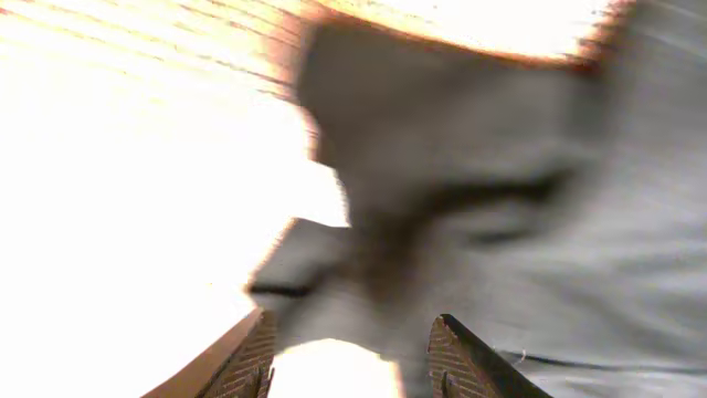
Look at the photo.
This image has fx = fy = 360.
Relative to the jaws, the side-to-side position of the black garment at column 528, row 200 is 6.7 centimeters to the right.
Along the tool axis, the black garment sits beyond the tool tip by 5.2 centimeters.
